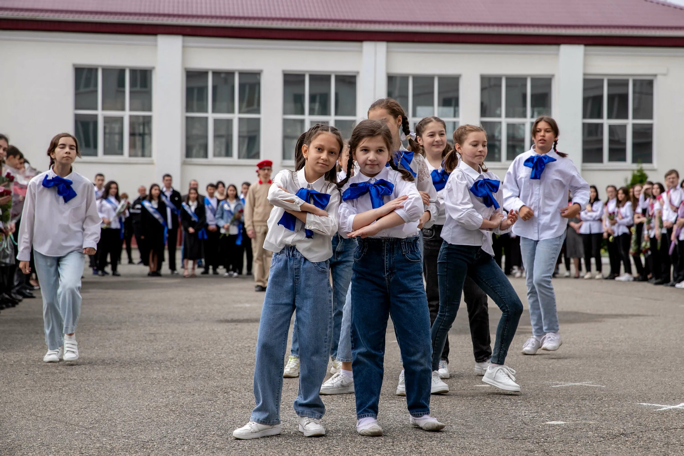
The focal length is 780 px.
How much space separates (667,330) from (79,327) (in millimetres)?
6688

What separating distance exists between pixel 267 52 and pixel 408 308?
23.5m

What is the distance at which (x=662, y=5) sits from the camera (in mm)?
29891

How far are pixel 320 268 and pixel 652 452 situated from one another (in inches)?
77.4

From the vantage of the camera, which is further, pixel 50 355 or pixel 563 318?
pixel 563 318

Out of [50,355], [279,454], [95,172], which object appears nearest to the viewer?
[279,454]

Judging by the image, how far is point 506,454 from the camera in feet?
13.0

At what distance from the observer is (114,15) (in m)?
25.9

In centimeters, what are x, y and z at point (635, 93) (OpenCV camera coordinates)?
(1049, -481, 2808)

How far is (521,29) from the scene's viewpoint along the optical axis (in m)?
27.1

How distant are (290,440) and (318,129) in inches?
67.6

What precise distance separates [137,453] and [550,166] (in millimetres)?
4812

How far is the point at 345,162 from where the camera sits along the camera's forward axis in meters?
5.12

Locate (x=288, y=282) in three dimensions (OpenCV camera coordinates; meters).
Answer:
(-0.30, 0.30, 4.37)

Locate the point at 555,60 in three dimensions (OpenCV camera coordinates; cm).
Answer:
(751, -591, 2761)

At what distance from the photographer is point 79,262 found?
6984 millimetres

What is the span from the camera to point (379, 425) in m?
4.43

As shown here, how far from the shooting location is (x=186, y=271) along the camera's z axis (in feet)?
57.4

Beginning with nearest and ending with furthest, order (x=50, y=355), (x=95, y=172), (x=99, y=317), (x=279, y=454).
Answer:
(x=279, y=454) → (x=50, y=355) → (x=99, y=317) → (x=95, y=172)

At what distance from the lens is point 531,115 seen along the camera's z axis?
28.1m

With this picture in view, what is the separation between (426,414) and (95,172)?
23743mm

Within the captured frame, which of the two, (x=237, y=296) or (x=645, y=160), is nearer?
(x=237, y=296)

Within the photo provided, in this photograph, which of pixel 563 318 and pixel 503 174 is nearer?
pixel 563 318
